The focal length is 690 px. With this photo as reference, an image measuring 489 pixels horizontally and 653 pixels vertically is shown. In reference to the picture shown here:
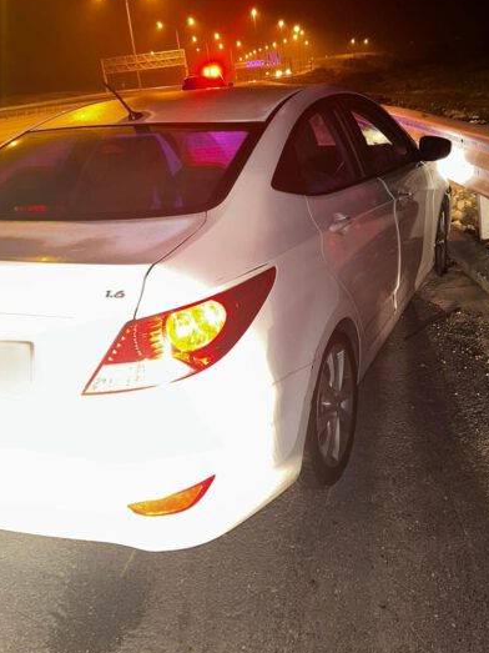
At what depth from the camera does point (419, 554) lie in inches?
102

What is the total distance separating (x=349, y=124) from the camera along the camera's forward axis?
144 inches

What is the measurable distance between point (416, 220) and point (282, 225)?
1944mm

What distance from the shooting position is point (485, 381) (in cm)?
382

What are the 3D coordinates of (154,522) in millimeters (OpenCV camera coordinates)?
(-272, 589, 2156)

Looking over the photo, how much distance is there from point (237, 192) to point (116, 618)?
1.53 meters

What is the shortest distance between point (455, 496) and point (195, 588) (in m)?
1.14

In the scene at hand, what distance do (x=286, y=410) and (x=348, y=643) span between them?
0.75 metres

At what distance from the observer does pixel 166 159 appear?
10.4 feet

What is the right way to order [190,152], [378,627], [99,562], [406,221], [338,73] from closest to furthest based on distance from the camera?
1. [378,627]
2. [99,562]
3. [190,152]
4. [406,221]
5. [338,73]

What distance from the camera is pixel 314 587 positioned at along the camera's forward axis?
8.19ft

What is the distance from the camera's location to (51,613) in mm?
2480

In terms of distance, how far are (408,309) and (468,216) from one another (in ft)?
11.2

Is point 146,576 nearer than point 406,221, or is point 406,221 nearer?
point 146,576

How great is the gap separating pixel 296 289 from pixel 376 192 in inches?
49.8

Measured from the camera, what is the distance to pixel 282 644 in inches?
89.4

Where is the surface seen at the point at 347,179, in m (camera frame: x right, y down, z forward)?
(0.50, -0.72, 3.32)

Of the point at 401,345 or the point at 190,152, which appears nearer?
the point at 190,152

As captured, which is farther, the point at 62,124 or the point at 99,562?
the point at 62,124

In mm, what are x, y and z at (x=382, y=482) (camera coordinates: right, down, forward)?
(604, 677, 3051)

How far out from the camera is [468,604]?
234 cm

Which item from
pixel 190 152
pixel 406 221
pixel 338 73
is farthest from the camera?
pixel 338 73

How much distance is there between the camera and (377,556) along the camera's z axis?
261cm
